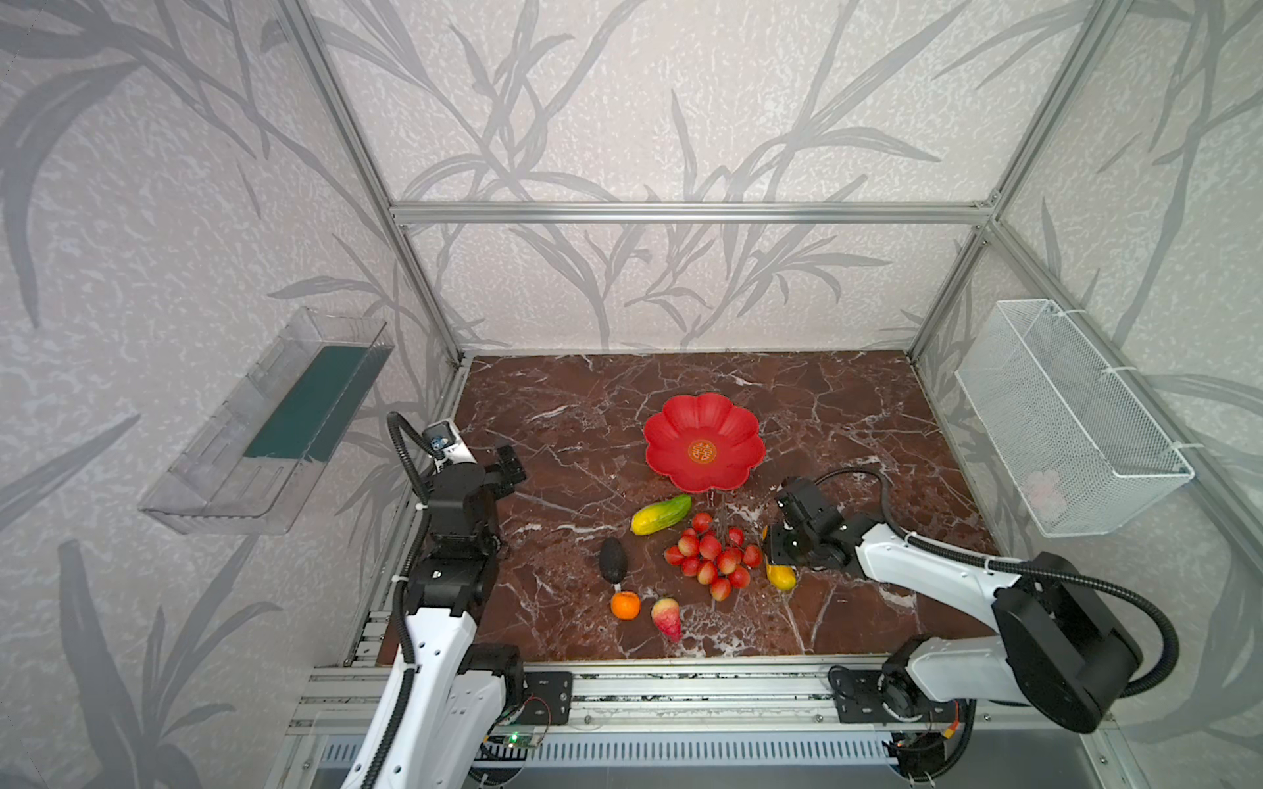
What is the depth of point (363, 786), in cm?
40.3
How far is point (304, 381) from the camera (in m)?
0.739
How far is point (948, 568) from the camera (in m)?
0.518
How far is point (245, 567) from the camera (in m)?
0.664
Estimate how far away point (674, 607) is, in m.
0.815
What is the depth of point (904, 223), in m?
1.015
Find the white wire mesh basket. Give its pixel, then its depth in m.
(1062, 461), 0.802 m
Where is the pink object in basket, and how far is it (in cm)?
(1042, 492), 76.0 cm
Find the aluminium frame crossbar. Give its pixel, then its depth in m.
(934, 212), 0.970 m
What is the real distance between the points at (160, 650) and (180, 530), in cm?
13.4
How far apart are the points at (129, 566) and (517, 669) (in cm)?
44.6
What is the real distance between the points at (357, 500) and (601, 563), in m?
0.473
